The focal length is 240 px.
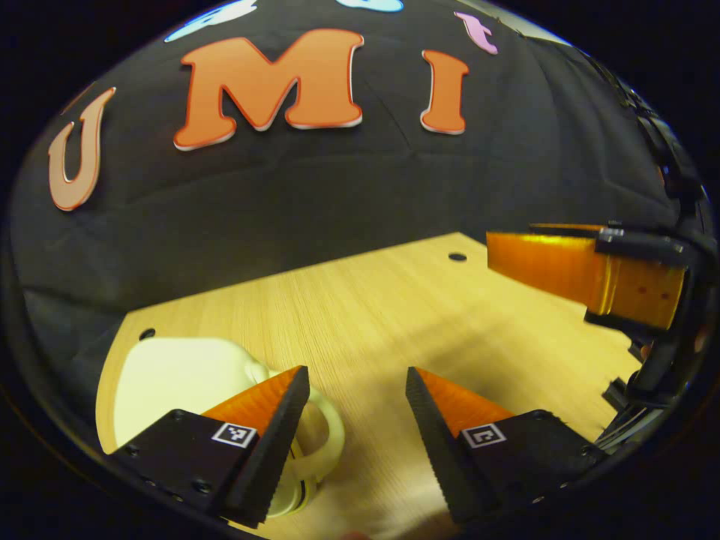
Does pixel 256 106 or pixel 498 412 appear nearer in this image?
pixel 498 412

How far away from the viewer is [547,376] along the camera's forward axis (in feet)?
0.764

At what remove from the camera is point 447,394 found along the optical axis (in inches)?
3.98

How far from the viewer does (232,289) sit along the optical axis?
0.493 m

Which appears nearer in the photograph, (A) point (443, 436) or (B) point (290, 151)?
(A) point (443, 436)

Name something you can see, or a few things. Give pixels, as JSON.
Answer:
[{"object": "wooden tabletop", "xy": [403, 315]}, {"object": "suitcase", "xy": [178, 379]}]

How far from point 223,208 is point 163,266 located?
0.707ft

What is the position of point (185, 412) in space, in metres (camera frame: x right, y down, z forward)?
(-0.073, 0.068, 0.061)

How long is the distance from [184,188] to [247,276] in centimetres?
27.3

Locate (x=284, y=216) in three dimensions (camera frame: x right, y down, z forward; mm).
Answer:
(-156, -127, 465)

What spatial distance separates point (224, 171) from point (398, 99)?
37.4 centimetres

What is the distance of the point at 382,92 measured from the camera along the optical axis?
333 mm

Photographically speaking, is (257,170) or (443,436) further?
(257,170)

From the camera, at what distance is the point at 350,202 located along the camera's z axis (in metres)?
0.501

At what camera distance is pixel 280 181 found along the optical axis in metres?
0.414

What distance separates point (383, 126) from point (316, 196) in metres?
0.216

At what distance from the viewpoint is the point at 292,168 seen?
405mm

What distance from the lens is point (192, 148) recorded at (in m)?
0.287
